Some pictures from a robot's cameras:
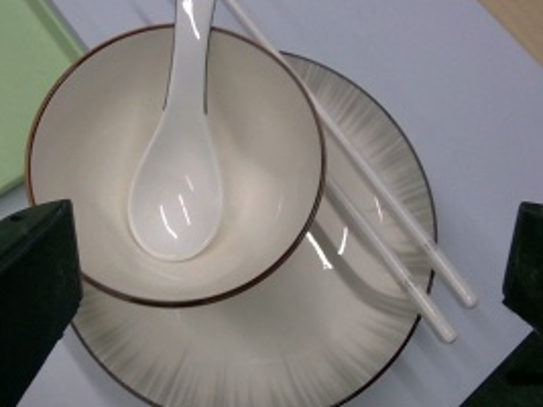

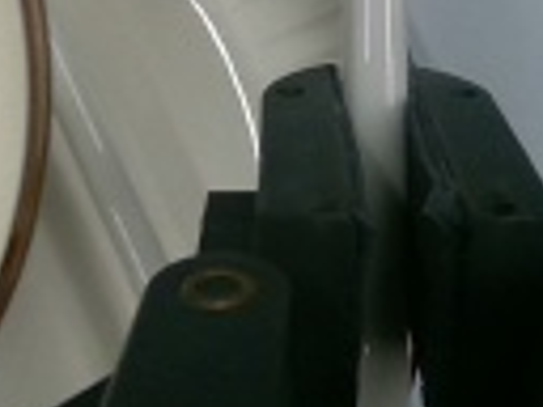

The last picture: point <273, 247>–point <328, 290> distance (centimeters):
0.6
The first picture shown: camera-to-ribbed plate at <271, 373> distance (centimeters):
20.8
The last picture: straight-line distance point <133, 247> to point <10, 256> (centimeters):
6.9
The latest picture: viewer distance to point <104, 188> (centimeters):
16.7
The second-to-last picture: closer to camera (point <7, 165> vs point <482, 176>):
point <7, 165>
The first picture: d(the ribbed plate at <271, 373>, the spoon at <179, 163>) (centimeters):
10.6
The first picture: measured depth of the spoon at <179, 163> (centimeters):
20.2
